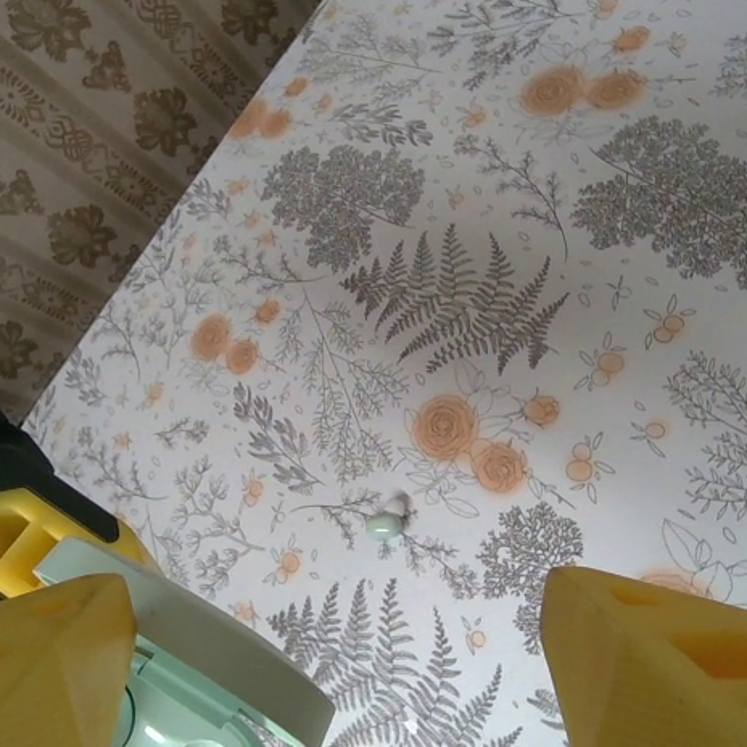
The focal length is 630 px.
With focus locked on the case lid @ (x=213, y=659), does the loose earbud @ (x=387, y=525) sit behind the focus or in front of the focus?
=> Behind the focus
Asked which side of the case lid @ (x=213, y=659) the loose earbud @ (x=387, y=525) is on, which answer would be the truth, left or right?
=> Right
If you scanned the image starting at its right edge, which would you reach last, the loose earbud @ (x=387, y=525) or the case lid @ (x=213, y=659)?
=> The case lid
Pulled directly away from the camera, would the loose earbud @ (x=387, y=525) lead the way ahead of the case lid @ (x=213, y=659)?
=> Yes
